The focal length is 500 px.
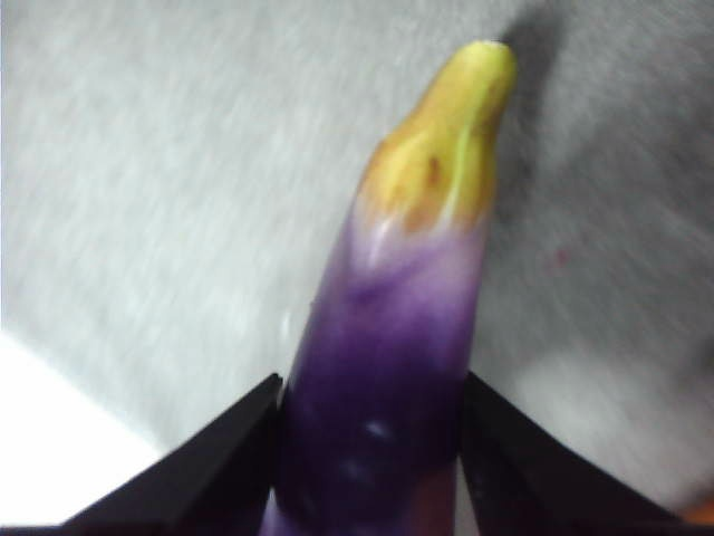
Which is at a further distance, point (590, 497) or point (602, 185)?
point (602, 185)

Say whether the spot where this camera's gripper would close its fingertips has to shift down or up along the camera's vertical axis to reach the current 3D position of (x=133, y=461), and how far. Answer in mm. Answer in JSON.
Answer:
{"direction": "down", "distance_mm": 44}

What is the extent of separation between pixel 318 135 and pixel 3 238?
0.403ft

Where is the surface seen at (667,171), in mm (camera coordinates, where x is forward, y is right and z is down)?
(109, 65, -20)

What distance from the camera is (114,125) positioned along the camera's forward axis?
0.15 m

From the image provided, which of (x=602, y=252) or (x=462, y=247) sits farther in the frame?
(x=602, y=252)

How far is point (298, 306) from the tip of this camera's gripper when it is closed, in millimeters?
37

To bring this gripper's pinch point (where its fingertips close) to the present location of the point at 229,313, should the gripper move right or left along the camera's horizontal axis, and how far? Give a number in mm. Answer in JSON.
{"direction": "left", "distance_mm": 43}

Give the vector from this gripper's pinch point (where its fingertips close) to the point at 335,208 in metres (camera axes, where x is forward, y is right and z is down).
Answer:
(0.011, -0.009, -0.045)

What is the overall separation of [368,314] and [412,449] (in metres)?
0.02

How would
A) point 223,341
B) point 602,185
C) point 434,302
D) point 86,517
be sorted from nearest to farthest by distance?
point 86,517, point 434,302, point 602,185, point 223,341

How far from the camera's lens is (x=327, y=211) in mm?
135

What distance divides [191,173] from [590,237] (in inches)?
4.22

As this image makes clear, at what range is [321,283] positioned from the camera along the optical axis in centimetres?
9.8

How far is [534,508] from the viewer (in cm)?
7.3

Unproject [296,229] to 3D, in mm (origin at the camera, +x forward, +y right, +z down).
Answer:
(140, -19, -10)

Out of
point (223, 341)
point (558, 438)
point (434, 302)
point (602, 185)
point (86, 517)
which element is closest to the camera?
point (86, 517)

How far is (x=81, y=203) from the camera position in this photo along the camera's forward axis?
15.9cm

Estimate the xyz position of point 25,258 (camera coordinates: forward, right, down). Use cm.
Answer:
(17.3, -11.7, -0.3)

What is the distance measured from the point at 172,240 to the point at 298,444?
87 millimetres

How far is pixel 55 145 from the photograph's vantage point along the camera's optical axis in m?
0.15

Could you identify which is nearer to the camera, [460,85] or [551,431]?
[460,85]

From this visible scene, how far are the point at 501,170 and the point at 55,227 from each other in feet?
0.46

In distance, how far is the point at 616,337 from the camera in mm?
123

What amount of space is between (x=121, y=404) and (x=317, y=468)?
0.12 m

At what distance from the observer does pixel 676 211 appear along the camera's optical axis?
11.1 centimetres

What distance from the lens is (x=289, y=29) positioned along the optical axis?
123mm
